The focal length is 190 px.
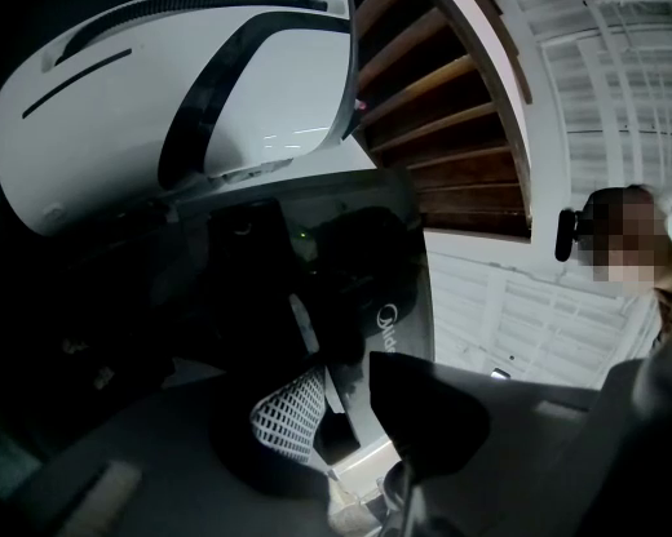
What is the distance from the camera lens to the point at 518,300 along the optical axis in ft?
4.905

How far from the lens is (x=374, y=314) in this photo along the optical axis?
0.113 meters

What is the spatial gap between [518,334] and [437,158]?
6.658 ft

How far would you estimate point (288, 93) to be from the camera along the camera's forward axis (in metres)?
0.304

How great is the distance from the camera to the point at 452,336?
2.495 meters

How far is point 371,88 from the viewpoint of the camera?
113.1 centimetres

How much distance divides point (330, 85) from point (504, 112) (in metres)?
1.050

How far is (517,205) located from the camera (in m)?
1.058

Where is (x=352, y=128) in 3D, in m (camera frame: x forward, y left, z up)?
(0.555, -0.047, 0.462)

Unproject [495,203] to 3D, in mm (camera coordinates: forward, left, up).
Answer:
(1212, -1253, 513)

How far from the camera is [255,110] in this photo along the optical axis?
0.298 m

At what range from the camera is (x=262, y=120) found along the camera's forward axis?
321 millimetres

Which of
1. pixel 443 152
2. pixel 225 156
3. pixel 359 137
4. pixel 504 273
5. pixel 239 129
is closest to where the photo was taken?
pixel 239 129

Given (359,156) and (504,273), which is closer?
(504,273)

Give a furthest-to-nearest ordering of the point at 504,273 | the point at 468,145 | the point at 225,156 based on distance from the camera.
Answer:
1. the point at 504,273
2. the point at 468,145
3. the point at 225,156

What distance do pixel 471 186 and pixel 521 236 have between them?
1.991 ft

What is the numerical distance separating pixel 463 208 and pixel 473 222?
0.218 m

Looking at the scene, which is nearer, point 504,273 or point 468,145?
point 468,145

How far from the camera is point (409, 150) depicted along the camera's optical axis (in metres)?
1.461

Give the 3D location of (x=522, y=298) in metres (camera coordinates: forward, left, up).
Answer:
(1.452, -1.841, -0.322)

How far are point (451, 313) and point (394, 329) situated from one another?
2808 millimetres

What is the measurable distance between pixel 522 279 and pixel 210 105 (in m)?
2.034
